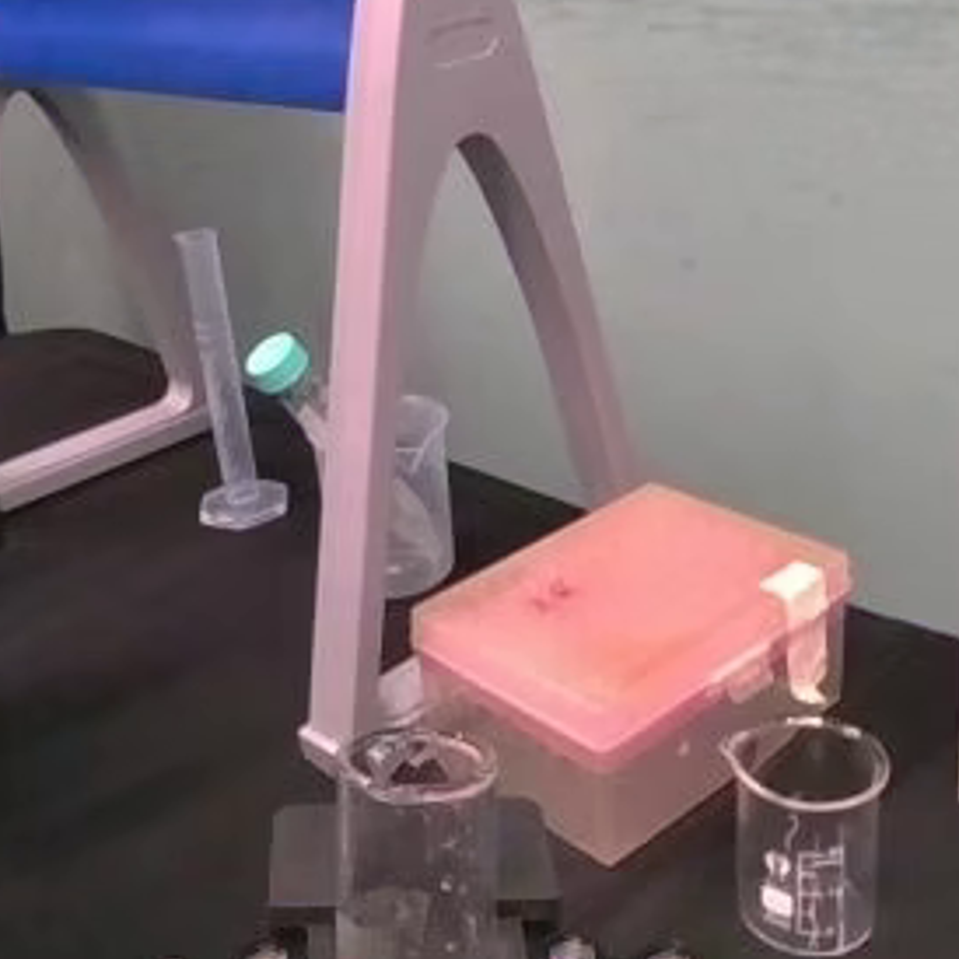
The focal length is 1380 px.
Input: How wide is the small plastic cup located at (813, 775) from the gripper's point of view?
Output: 3cm
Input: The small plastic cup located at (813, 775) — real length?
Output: 6cm
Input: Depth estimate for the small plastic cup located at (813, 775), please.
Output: 37cm
